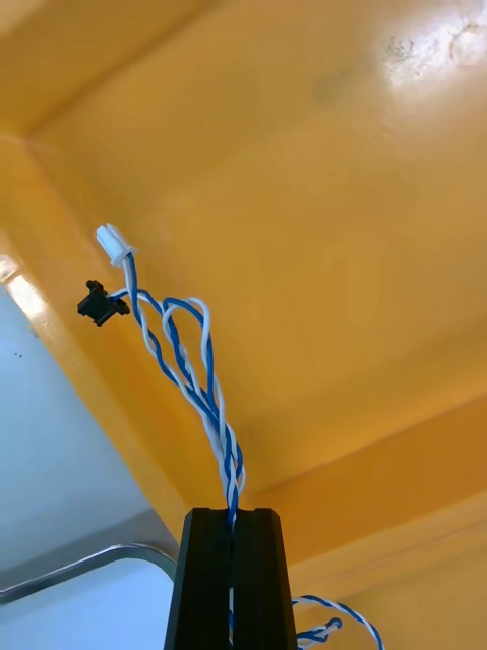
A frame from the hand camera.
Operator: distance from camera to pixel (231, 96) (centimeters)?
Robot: 21.3 cm
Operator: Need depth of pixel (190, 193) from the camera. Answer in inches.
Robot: 9.0 in
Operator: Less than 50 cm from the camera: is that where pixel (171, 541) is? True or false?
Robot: true
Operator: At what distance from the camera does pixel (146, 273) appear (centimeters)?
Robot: 24.2 cm
